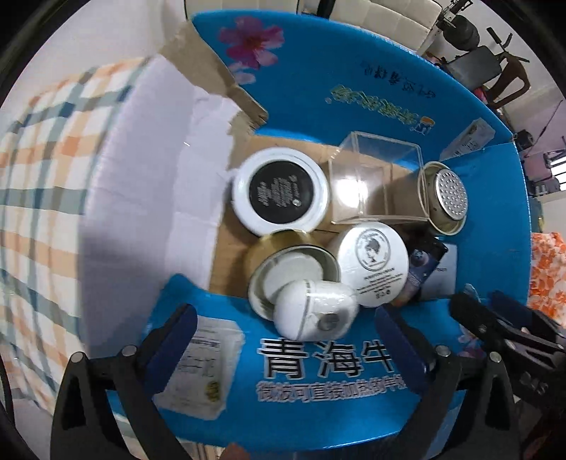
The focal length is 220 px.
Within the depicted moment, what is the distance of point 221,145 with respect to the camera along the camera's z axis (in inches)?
6.76

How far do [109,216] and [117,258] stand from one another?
24 millimetres

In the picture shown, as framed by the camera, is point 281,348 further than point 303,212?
No

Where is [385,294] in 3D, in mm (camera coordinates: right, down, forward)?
(86, 46, 166)

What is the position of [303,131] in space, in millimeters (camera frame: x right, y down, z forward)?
(20, -112, 201)

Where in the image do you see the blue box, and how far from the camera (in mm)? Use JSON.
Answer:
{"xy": [371, 81], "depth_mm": 139}

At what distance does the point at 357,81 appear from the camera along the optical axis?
14.1cm

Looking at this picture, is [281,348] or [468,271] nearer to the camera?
[281,348]

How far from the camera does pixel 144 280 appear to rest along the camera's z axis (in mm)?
119

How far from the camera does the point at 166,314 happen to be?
0.429ft

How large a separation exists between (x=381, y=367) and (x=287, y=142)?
0.21m

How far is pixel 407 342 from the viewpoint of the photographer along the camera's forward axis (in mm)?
72

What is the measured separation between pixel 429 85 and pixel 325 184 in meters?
0.14

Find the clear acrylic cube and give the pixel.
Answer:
(375, 177)

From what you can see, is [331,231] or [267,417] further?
[331,231]

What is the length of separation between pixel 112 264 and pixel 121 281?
1.3cm

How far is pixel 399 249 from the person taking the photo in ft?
0.56

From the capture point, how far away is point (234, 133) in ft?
0.58

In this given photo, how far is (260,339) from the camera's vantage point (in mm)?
146
